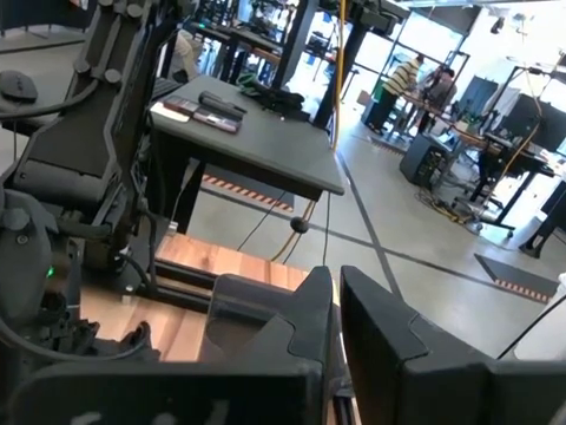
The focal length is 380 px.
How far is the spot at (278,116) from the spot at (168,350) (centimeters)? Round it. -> Approx. 82 cm.
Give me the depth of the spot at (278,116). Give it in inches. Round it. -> Approx. 46 in.
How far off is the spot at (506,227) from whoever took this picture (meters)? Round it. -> Approx. 4.52 m.
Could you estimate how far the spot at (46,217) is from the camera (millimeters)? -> Approx. 241 mm.
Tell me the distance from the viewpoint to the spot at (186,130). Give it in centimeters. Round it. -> Approx. 79 cm.
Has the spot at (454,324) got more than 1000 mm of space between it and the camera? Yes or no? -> Yes.
